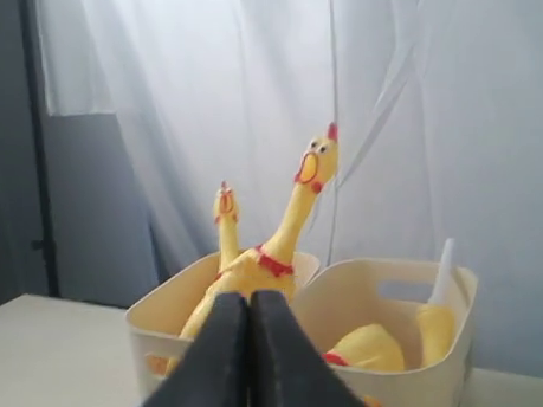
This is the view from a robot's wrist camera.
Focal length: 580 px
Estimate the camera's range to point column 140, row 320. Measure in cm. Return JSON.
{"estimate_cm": 69.0}

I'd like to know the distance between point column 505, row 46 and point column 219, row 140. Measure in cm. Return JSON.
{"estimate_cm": 49.3}

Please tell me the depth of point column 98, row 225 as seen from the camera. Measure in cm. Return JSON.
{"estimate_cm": 144.1}

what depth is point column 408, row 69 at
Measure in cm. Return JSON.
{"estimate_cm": 80.7}

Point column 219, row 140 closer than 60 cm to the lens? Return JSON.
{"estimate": false}

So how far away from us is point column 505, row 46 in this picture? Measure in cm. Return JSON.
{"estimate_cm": 73.5}

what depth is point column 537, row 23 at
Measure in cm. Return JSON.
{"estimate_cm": 70.7}

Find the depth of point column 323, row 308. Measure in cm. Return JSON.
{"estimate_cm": 70.4}

